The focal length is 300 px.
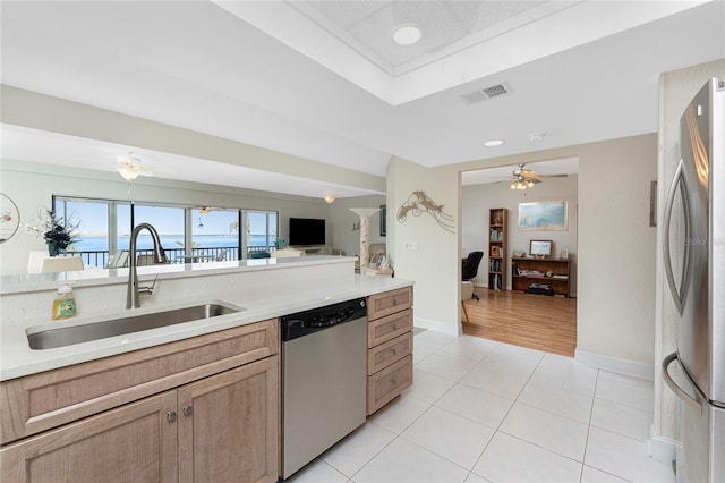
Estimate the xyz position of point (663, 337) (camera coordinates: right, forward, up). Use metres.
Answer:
(1.66, 1.65, -0.53)

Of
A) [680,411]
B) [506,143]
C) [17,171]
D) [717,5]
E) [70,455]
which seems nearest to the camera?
[70,455]

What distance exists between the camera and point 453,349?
331 centimetres

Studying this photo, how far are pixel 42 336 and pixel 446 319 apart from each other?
3629mm

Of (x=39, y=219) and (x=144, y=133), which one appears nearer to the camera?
(x=144, y=133)

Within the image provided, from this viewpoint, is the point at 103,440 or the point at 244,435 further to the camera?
the point at 244,435

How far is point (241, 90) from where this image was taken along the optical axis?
1772 millimetres

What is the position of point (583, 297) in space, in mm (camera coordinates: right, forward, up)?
(2200, 2969, -557)

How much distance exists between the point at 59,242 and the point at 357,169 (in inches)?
180

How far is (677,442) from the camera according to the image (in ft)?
4.79

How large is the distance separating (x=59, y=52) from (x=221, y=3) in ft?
6.09

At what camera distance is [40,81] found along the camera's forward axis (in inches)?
94.4

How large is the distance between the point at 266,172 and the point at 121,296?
3.56 m

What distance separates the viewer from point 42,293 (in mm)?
1328

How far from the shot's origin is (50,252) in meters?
3.81

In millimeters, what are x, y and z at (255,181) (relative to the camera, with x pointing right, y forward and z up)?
(-2190, 6113, 1217)

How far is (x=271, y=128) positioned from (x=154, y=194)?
13.8ft

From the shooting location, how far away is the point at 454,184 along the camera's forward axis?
12.5 feet

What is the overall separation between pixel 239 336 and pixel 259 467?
64 cm

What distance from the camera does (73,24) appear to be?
4.15 feet

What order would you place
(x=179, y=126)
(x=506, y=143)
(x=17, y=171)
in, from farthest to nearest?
(x=17, y=171), (x=179, y=126), (x=506, y=143)

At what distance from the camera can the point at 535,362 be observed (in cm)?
298
